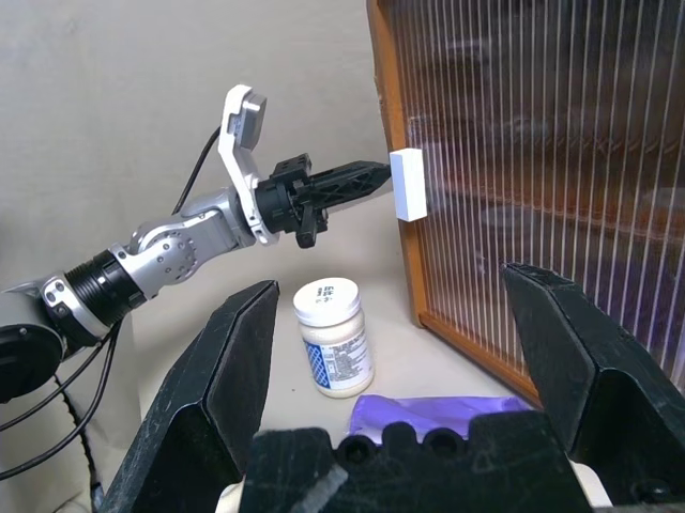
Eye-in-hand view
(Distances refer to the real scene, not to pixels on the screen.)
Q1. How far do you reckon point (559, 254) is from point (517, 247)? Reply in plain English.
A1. The distance from point (559, 254) to point (517, 247) is 1.2 inches.

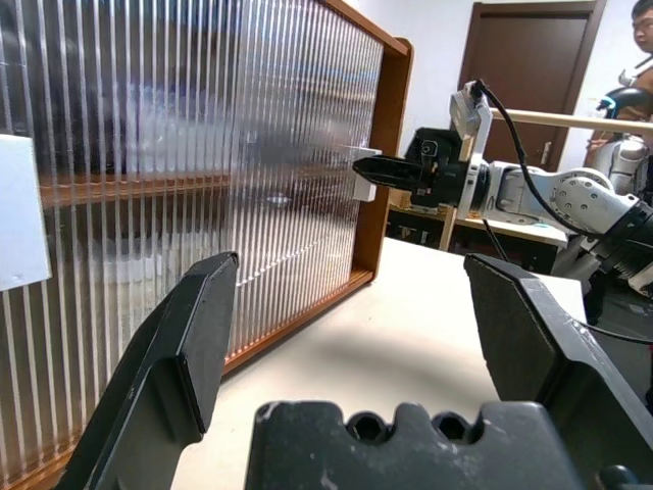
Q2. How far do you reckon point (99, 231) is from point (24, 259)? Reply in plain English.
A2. The distance from point (99, 231) to point (24, 259) is 1.8 inches.

